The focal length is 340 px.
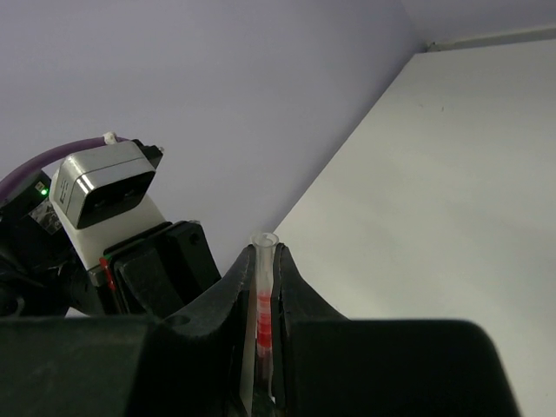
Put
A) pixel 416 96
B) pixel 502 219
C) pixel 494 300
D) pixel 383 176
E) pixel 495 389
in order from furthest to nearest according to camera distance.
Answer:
pixel 416 96, pixel 383 176, pixel 502 219, pixel 494 300, pixel 495 389

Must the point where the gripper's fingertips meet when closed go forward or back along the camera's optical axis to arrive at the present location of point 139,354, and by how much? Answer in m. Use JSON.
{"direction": "back", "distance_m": 0.117}

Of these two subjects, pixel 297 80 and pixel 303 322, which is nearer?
pixel 303 322

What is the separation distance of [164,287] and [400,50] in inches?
28.73

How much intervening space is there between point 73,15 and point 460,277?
636 mm

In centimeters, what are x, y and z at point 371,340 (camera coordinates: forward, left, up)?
(3.3, -0.9, -1.2)

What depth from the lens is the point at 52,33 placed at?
0.498 meters

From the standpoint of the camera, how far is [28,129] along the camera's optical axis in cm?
52.3

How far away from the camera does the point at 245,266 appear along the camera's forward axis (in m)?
0.118

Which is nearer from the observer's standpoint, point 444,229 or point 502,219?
point 502,219

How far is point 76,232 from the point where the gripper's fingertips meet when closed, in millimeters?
116

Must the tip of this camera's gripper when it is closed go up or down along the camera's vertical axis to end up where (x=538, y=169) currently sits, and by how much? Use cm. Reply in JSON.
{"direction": "up", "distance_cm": 6.6}

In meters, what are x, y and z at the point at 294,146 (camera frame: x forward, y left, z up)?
(0.708, -0.030, 0.133)

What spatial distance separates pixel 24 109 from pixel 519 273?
2.251 ft

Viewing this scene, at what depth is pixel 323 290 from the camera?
51.9 centimetres

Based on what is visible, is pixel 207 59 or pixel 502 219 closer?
pixel 502 219

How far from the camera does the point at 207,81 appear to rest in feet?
1.986

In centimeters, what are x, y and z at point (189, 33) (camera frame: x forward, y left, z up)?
(57.1, 15.1, 29.8)

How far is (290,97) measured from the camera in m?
0.671

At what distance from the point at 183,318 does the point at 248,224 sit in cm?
65.5

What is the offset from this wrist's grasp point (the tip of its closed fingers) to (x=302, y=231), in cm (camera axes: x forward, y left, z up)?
(48.9, -4.8, -1.9)

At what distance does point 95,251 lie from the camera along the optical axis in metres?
0.194

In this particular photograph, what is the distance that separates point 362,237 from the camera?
20.56 inches

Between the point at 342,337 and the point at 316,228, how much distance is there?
58.5 centimetres

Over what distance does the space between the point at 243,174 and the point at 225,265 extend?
0.661ft

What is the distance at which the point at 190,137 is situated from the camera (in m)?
0.627

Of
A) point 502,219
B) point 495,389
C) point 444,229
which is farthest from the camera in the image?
point 444,229
